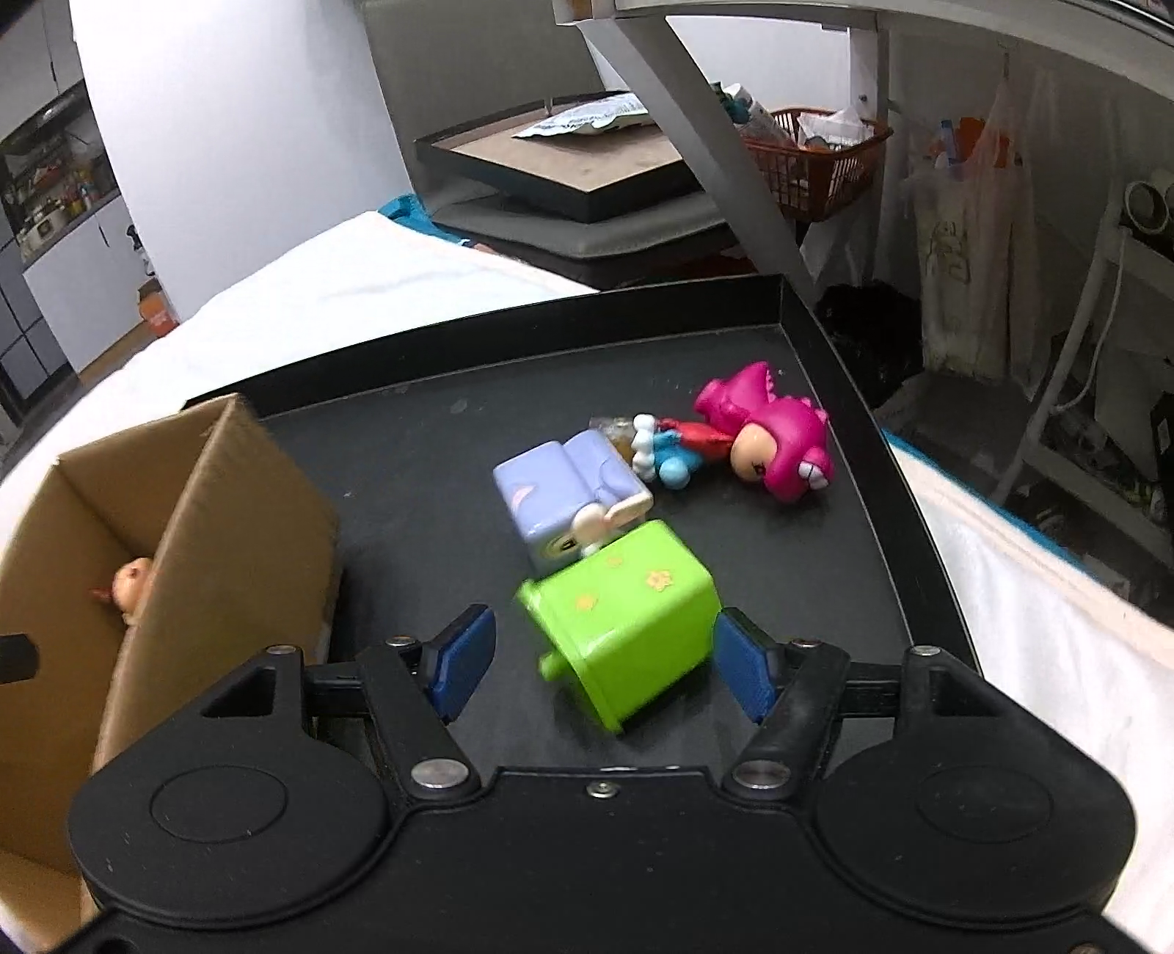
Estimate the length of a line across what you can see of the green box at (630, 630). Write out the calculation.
Actual size ≈ 4.5 cm
Edge pixels: (575, 563), (674, 682)
Size in pixels = √((674 − 575)² + (682 − 563)²) = 155 px
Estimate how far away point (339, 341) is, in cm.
36.7
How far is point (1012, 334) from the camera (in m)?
0.39
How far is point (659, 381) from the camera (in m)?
0.27
